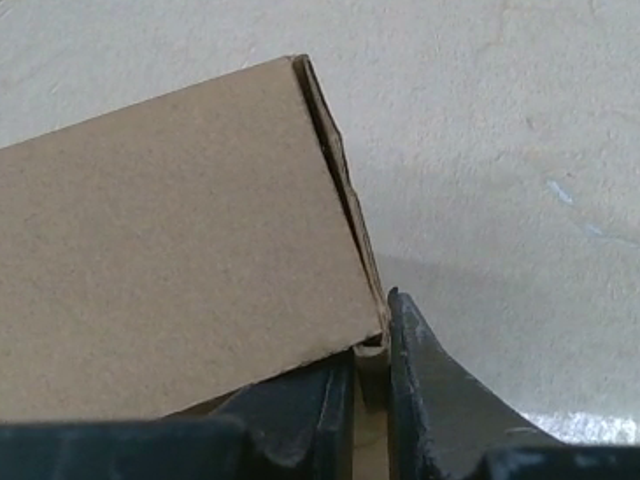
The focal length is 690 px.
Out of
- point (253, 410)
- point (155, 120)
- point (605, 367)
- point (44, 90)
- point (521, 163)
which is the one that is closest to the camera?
point (253, 410)

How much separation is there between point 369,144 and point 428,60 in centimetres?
3.4

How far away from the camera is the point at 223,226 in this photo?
101 millimetres

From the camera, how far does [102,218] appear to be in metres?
0.104

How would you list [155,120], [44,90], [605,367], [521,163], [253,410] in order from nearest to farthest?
[253,410] < [155,120] < [605,367] < [521,163] < [44,90]

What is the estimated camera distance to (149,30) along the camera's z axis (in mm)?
232

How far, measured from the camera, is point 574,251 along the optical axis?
0.183m

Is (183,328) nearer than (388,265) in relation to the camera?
Yes

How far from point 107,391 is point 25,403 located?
0.011 m

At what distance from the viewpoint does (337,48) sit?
218 mm

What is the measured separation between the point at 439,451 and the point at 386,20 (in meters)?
0.178

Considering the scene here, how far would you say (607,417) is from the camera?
0.548 ft

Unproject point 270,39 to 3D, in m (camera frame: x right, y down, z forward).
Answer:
(-0.016, -0.065, 0.223)

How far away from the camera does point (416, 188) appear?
0.197 meters

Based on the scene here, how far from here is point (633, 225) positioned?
0.183 m

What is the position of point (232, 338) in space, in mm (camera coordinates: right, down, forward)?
(-12, 13, 95)

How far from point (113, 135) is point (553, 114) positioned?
5.35 inches

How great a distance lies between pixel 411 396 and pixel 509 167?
0.390ft

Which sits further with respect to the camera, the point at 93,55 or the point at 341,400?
the point at 93,55

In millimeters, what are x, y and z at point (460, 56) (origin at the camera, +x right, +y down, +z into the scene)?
(44, -57, 210)

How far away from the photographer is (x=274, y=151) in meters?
0.105

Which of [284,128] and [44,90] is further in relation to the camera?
[44,90]
